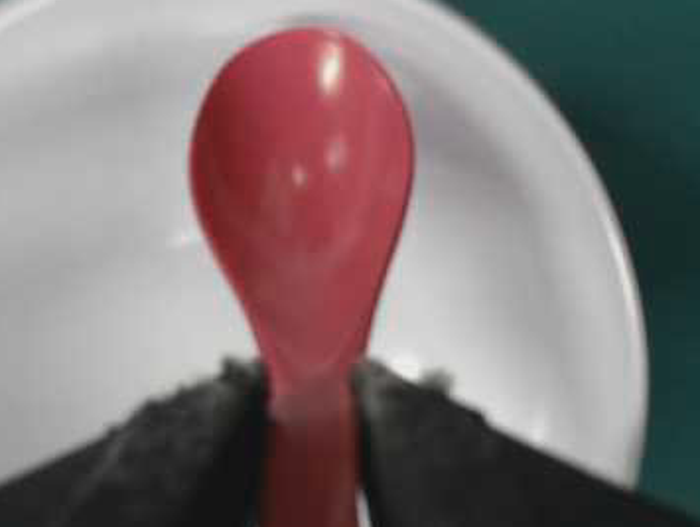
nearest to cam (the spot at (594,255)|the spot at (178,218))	The spot at (594,255).
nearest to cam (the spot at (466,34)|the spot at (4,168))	The spot at (466,34).
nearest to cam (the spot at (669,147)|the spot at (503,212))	The spot at (503,212).
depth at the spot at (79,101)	26.0 cm.
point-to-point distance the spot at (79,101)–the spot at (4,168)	2.0 cm.
